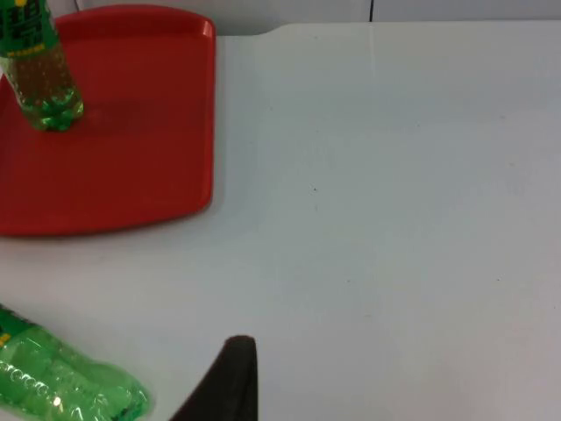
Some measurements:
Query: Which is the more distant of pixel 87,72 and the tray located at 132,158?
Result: Pixel 87,72
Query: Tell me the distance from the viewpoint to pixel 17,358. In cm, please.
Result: 36.5 cm
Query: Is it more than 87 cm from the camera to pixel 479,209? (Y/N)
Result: N
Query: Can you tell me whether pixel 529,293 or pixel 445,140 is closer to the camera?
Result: Pixel 529,293
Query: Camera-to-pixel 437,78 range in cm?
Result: 63.7 cm
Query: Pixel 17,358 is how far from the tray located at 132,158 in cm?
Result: 25.8 cm
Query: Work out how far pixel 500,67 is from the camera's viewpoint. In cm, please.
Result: 64.5 cm
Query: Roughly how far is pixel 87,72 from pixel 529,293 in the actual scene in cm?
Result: 55.6 cm
